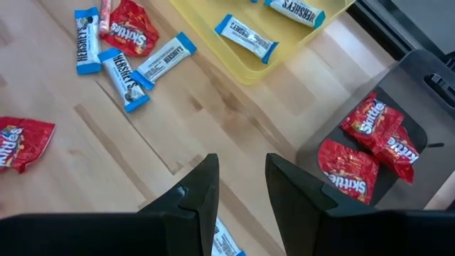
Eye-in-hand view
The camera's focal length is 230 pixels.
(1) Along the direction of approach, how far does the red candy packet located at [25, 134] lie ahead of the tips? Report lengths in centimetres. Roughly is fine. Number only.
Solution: 16
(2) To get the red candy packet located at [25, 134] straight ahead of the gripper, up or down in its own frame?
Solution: down
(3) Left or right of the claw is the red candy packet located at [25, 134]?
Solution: left
